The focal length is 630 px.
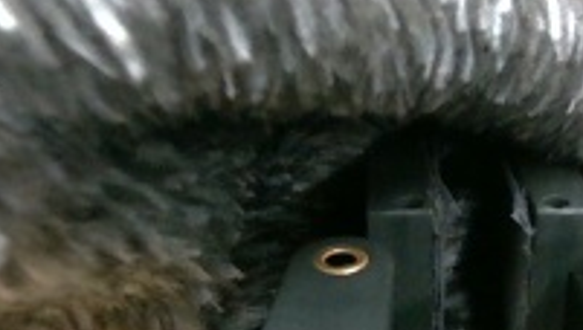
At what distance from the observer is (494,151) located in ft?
0.30

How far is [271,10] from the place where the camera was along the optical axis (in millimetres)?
73

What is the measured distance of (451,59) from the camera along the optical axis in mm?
80

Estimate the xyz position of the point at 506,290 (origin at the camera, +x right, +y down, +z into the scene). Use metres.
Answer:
(0.032, 0.019, 0.090)

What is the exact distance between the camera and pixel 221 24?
74 millimetres

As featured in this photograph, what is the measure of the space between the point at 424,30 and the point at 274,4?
1.9 centimetres

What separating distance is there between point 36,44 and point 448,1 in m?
0.05

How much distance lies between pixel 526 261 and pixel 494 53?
28 mm

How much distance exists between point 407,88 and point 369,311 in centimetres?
3.0

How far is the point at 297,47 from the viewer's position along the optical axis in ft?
0.25

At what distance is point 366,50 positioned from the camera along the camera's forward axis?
0.08 m

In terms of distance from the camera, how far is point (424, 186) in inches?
3.37

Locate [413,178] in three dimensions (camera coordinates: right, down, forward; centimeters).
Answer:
(1.7, 0.2, 8.8)

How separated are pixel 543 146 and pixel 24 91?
0.07 metres

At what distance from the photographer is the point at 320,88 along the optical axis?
0.08 m

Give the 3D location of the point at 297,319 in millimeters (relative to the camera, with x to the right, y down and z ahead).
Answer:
(1, 17, 68)

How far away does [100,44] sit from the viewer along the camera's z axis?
7.2 cm

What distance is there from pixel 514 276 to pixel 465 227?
1.3cm
